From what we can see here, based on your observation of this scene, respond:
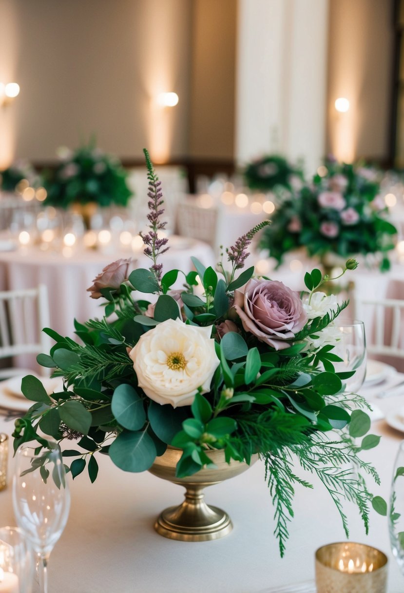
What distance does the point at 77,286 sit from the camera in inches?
151

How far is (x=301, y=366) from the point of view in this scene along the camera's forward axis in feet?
3.45

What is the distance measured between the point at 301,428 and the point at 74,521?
1.49 feet

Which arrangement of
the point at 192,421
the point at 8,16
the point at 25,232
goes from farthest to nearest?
the point at 8,16
the point at 25,232
the point at 192,421

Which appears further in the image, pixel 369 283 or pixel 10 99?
pixel 10 99

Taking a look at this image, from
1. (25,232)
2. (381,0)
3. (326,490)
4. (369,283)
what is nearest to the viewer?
(326,490)

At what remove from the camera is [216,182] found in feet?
28.3

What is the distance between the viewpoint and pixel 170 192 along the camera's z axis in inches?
343

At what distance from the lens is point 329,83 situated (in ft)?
35.8

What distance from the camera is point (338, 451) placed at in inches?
40.9

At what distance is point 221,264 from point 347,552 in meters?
0.48

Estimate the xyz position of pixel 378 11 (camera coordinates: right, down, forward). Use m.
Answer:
(2.67, -4.30, 10.95)

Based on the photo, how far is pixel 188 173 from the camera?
34.9 feet

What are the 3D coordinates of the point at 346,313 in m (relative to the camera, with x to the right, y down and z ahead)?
(0.52, 0.06, 2.61)

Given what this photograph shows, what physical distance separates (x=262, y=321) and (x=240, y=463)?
0.21 meters

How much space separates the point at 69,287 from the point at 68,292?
3 cm

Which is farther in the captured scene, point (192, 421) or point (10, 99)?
point (10, 99)

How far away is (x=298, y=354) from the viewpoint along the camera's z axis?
108 cm

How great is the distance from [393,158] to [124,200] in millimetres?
6944

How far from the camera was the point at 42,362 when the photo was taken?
114 centimetres

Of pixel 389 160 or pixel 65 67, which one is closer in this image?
pixel 65 67

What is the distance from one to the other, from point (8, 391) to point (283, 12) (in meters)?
9.17

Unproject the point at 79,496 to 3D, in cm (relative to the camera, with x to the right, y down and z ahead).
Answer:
(-22, 35, 128)
